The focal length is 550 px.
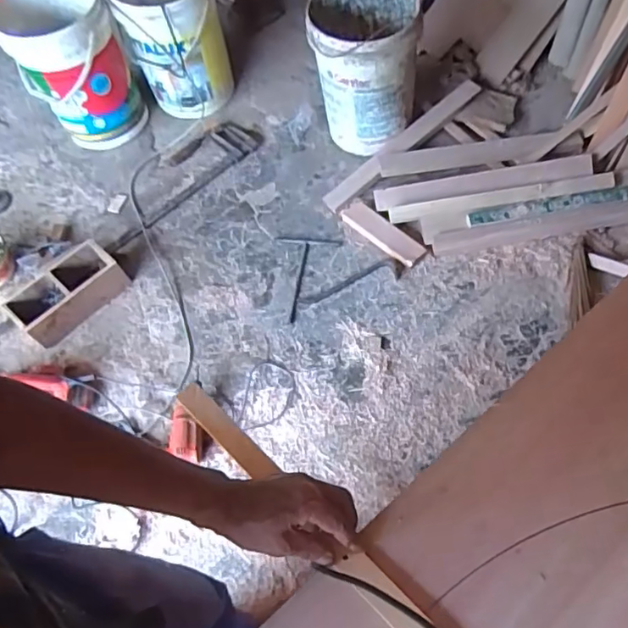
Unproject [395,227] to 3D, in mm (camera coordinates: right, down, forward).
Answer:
(245, -238, 1657)

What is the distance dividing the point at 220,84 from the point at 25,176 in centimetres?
68.1

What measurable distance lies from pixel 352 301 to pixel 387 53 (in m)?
0.629

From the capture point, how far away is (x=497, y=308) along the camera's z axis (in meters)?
1.492

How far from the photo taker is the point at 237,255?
169.1 centimetres

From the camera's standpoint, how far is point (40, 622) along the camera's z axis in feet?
1.305

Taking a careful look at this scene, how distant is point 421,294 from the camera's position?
5.079ft

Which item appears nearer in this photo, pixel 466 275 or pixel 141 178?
pixel 466 275

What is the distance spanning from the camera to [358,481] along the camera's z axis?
4.193ft

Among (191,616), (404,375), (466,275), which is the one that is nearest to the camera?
(191,616)

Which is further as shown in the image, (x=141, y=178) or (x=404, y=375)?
(x=141, y=178)

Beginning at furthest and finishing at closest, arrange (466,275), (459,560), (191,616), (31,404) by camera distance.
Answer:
(466,275) > (191,616) > (459,560) > (31,404)

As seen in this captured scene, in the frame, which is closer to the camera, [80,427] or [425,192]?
[80,427]

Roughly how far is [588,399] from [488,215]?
1087 mm

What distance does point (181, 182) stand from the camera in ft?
6.169

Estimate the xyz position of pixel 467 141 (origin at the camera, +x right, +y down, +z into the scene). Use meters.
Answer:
(0.489, -0.523, 1.802)

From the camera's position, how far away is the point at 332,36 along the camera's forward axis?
157.0 cm

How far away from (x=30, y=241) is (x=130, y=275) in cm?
33.4

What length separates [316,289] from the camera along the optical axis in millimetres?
1596

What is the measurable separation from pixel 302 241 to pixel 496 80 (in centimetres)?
89.5

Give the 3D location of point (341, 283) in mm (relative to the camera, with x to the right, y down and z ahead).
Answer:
(87, -74, 1596)

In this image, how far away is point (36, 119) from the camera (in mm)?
2108

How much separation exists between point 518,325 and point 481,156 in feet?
1.857
